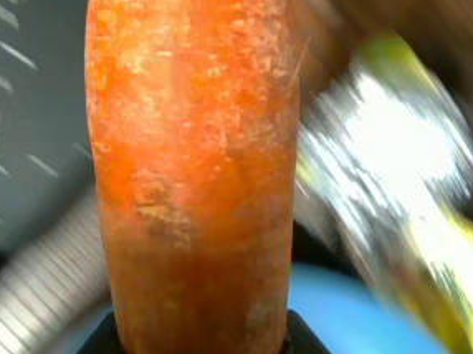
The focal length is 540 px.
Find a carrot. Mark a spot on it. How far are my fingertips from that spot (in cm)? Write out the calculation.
Where the fingertips would meet: at (188, 340), depth ≈ 9.5 cm
Carrot: at (192, 38), depth ≈ 6.2 cm
Forward = object depth − fingertip depth = 6.2 − 9.5 = -3.3 cm
Right of the fingertips ≈ 0.1 cm
Down from the fingertips ≈ -4.7 cm
Total distance = √(forward² + right² + down²) = √((-3.3)² + 0.1² + (-4.7)²) = 5.7 cm
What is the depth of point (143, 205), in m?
0.069
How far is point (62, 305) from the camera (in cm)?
25.8
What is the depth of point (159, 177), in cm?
6.7
